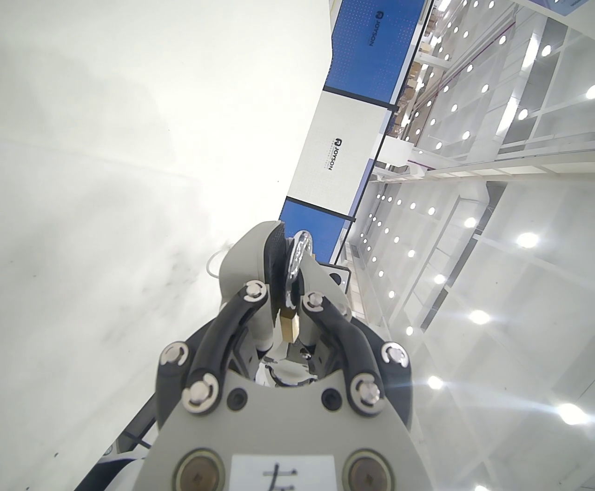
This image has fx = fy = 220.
Judging by depth only, is the surface at (x=102, y=41) nearer to the viewer than the surface at (x=363, y=147)?
Answer:
yes
By what amount is the surface at (x=345, y=47) deeper than the surface at (x=143, y=210) (m)?
Answer:
2.28
At what distance from the camera does the table at (x=93, y=186) appear (m)?
Answer:
0.11
Checking: how far is the surface at (x=403, y=185) from my camera right now (m)?
Answer:
9.95
How much distance separates the camera from the surface at (x=481, y=115) (m)?
Answer:
7.18
How far does the surface at (x=442, y=200) lie from the point of view of this shot (m)?
Answer:
8.47
